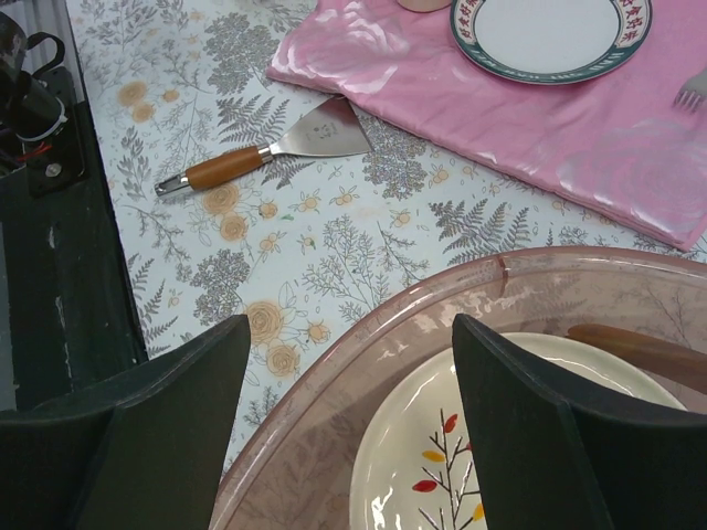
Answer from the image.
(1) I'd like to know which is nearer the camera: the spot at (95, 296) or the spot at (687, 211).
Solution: In this photo, of the spot at (95, 296) and the spot at (687, 211), the one closer to the camera is the spot at (687, 211).
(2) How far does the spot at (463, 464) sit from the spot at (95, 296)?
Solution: The spot at (463, 464) lies at a distance from the spot at (95, 296) of about 377 mm.
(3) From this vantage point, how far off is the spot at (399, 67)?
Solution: The camera sees the spot at (399, 67) at a depth of 450 mm.
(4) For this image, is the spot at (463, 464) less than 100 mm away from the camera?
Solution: no
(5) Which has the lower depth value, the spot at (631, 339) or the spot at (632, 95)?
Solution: Out of the spot at (631, 339) and the spot at (632, 95), closest to the camera is the spot at (631, 339).
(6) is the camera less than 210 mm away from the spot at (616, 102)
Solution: no
